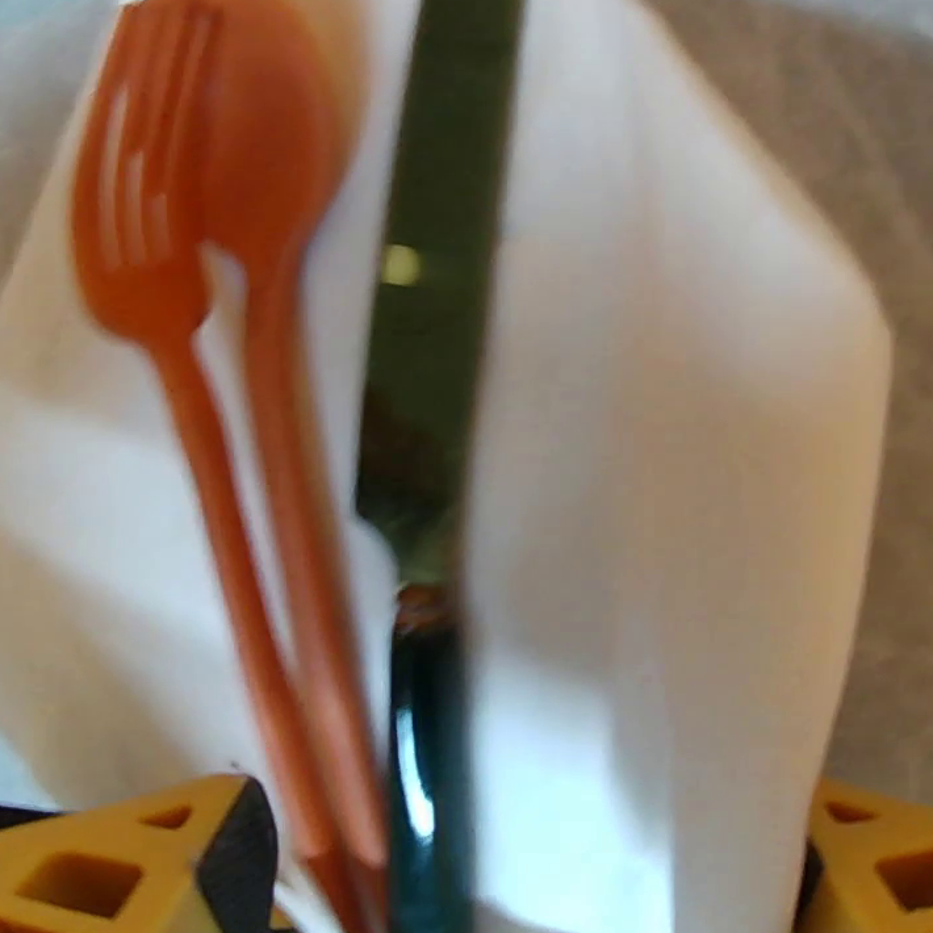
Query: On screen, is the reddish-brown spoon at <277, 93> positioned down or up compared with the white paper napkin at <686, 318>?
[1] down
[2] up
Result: 2
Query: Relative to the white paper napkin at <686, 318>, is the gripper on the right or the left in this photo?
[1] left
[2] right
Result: 1
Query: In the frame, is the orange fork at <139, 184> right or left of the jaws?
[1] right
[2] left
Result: 2
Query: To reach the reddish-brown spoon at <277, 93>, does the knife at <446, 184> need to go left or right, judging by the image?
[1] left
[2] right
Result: 1
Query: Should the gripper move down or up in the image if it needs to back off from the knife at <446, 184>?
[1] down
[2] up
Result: 1
